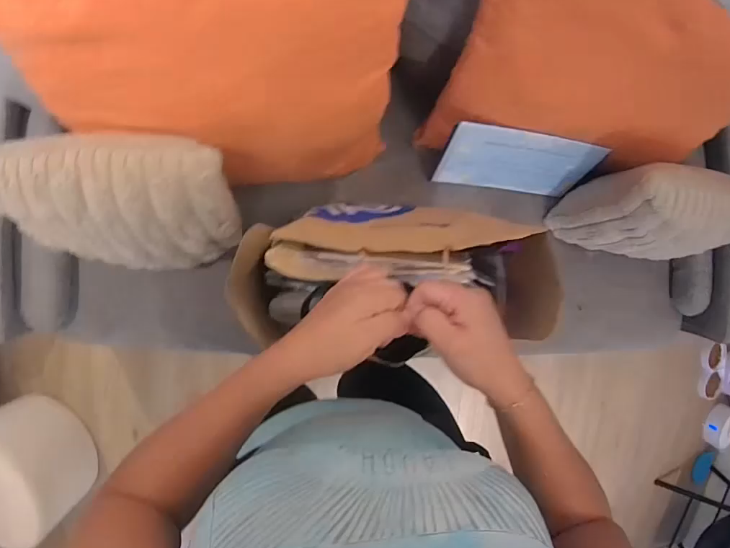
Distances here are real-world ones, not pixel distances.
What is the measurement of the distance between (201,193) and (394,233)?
241 millimetres

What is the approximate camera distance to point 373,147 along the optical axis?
788 mm

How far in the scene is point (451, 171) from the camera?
0.795 meters

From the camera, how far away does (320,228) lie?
48.2cm

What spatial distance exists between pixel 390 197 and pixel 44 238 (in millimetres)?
629

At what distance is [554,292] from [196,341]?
0.711 metres

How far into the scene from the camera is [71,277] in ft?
2.576

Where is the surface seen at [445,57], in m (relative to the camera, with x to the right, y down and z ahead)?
(0.157, -0.373, 0.703)

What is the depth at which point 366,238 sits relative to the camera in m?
0.465

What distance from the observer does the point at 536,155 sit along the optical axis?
2.332 ft

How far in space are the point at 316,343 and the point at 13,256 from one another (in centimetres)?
76.2

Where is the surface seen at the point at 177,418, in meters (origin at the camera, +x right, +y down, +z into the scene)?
(-0.148, 0.118, 0.321)

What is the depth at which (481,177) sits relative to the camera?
805mm

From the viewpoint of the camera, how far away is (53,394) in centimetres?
118.8

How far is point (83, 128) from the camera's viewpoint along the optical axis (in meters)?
0.495

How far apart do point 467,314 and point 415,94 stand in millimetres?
605

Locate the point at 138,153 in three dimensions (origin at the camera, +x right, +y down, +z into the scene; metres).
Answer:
(-0.268, -0.150, 0.472)
